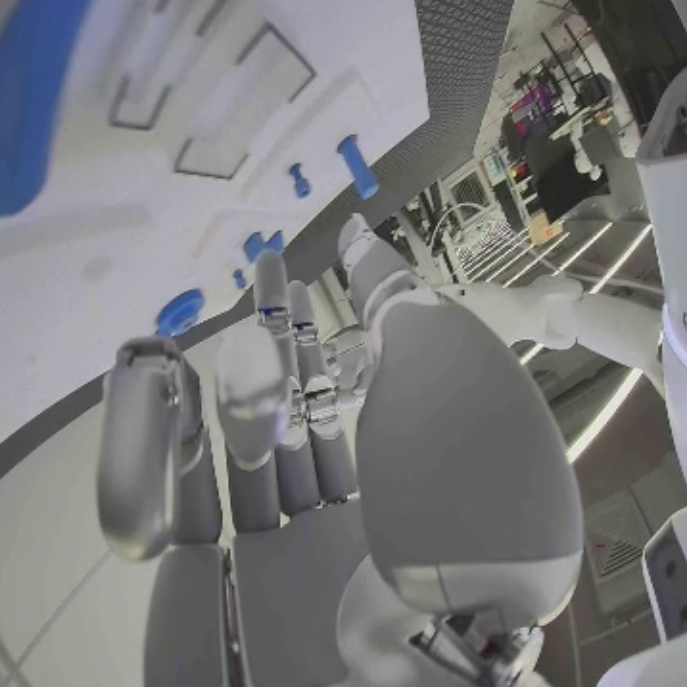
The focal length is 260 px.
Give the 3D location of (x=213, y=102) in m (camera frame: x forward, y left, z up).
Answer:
(0.086, 0.057, 0.083)

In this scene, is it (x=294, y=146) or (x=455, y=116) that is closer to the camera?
(x=294, y=146)

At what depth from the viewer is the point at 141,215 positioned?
4.84 inches

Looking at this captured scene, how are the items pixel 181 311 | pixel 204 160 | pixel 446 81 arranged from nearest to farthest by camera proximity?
pixel 204 160 → pixel 446 81 → pixel 181 311

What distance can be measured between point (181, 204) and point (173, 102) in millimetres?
78

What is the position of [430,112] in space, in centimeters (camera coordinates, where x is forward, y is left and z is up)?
(24.6, -9.8, 21.8)

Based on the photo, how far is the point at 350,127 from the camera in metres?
0.187

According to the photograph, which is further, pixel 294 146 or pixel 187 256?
pixel 187 256

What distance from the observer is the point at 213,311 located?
1.300ft

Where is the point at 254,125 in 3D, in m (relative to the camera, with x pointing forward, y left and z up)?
(0.112, 0.047, 0.089)

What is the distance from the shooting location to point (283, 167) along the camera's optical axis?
184 millimetres

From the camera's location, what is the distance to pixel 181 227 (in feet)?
0.539

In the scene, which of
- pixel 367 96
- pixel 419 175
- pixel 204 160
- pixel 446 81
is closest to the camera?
pixel 204 160

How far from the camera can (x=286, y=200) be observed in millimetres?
237

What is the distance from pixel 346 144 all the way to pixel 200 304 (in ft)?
0.699

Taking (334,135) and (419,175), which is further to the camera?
(419,175)

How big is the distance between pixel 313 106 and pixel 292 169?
5.3cm

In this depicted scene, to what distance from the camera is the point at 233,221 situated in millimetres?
208

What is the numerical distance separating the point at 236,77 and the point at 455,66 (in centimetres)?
21.4

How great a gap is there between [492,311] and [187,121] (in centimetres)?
41.1

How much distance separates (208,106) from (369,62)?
10.8cm

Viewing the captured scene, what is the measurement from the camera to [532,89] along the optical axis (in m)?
1.345

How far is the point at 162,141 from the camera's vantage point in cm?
9.0
